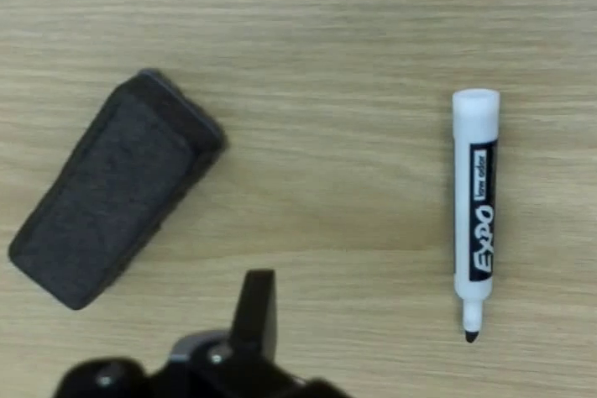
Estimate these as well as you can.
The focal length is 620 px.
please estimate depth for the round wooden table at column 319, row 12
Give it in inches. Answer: Estimated at 10.1 inches.
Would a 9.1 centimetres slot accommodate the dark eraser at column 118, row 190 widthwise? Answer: Yes.
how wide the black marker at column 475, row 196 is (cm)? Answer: About 1.7 centimetres.
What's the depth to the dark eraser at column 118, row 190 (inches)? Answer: Around 11.1 inches.
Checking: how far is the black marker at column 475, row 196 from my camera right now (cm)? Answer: Looks like 25.2 centimetres.
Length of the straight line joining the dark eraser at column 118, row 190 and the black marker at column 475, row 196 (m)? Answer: approx 0.158 metres
